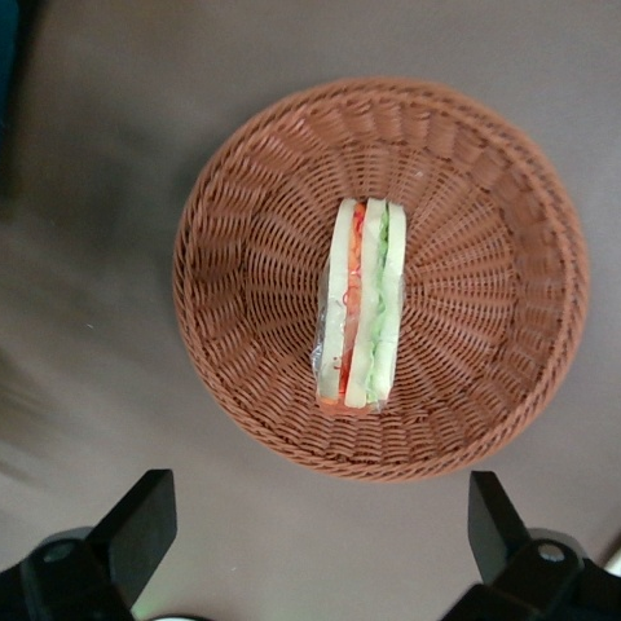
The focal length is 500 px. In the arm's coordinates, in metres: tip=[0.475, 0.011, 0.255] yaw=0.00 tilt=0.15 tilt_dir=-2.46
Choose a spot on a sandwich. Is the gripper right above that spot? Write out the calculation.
Sandwich: at (360, 303)
Spot straight below the gripper: (371, 335)
Offset right in the image ≈ -0.008 m
Offset up in the image ≈ 0.018 m
Image right, in the arm's axes = (cos(yaw), sin(yaw)) = (cos(0.00), sin(0.00)) = (1.000, 0.000)
Image up, in the arm's axes = (-sin(yaw), cos(yaw)) = (0.000, 1.000)
Move = offset right * image right + offset up * image up = -0.008 * (1.000, 0.000) + 0.018 * (0.000, 1.000) = (-0.008, 0.018) m
Goal = tip + move = (0.475, 0.011) + (-0.008, 0.018) = (0.467, 0.029) m
Distance to move = sqrt((-0.008)^2 + 0.018^2) = 0.01970 m
Lined up (within 0.02 m)? 0.01970 < 0.02, so yes
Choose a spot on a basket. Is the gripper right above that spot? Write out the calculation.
Basket: at (489, 194)
Spot straight below the gripper: (371, 335)
Offset right in the image ≈ 0.080 m
Offset up in the image ≈ 0.084 m
Image right, in the arm's axes = (cos(yaw), sin(yaw)) = (cos(0.00), sin(0.00)) = (1.000, 0.000)
Image up, in the arm's axes = (-sin(yaw), cos(yaw)) = (0.000, 1.000)
Move = offset right * image right + offset up * image up = 0.080 * (1.000, 0.000) + 0.084 * (0.000, 1.000) = (0.080, 0.084) m
Goal = tip + move = (0.475, 0.011) + (0.080, 0.084) = (0.555, 0.095) m
Distance to move = sqrt(0.080^2 + 0.084^2) = 0.116 m
Lined up (within 0.02 m)? 0.116 >= 0.02, so no
